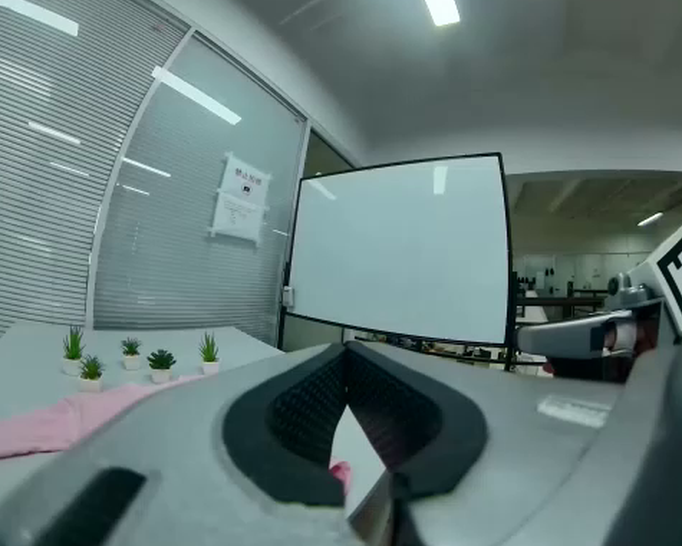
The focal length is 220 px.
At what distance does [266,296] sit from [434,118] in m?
2.66

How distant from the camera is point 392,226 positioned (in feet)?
3.49

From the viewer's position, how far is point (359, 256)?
113.8 cm

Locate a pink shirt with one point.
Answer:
(10, 430)

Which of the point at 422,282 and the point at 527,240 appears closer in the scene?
the point at 422,282

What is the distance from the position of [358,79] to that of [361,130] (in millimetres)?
605

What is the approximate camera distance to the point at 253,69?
1.00 metres

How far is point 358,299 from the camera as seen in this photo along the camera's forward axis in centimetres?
112.9

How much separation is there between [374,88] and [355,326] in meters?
2.58

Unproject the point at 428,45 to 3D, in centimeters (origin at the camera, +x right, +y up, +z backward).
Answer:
(88.0, 217.7, -132.5)

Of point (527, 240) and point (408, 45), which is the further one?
point (527, 240)

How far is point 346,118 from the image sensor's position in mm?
2026

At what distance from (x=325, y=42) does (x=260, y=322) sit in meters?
2.58

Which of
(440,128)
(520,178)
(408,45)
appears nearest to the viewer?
(408,45)

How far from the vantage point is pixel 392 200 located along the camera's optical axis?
1067 millimetres

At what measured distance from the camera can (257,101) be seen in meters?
1.13

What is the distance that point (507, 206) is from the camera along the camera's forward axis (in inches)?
32.00

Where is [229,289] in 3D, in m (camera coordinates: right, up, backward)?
(-0.645, -0.108, -1.181)
